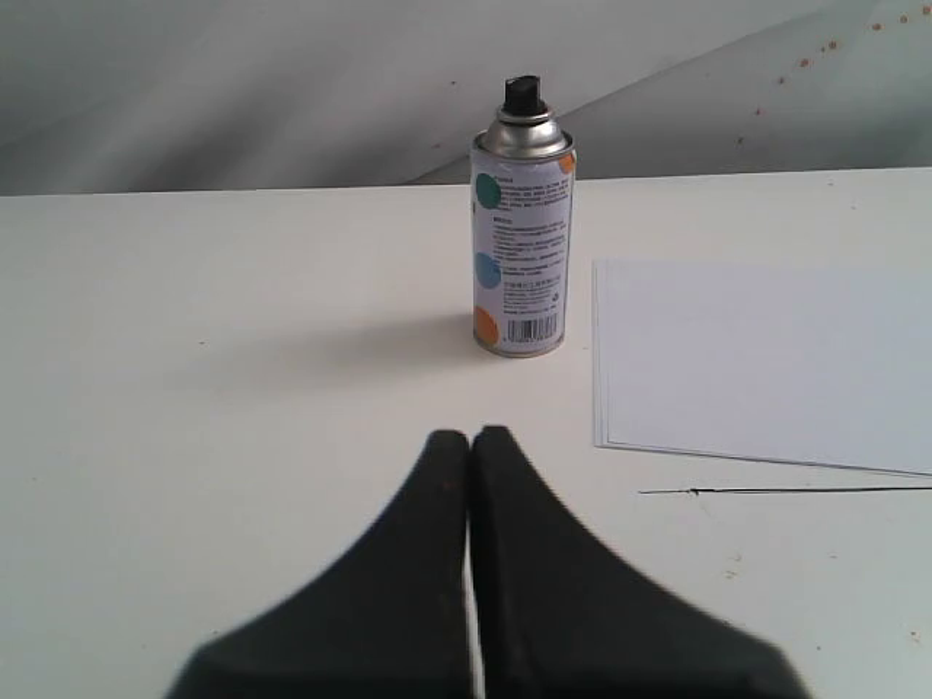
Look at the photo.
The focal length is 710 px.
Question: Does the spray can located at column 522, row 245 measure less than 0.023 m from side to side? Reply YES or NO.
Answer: NO

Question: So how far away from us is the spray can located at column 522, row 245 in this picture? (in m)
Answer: Depth: 0.410 m.

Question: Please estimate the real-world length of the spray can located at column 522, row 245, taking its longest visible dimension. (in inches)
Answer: 6.7 in.

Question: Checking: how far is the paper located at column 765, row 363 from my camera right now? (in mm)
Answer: Close to 444 mm.

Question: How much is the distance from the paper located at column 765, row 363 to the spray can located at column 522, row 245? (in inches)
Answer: I get 6.7 in.

